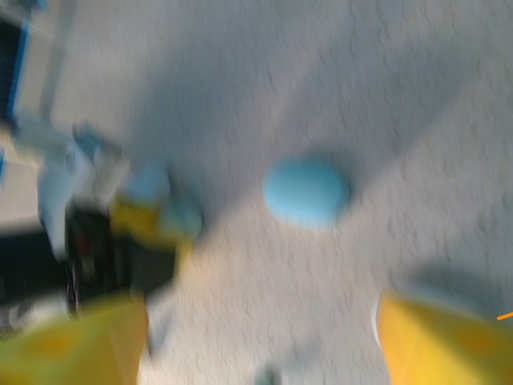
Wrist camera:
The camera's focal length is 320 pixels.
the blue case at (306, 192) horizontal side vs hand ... Right.
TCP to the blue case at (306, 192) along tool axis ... 0.120 m.
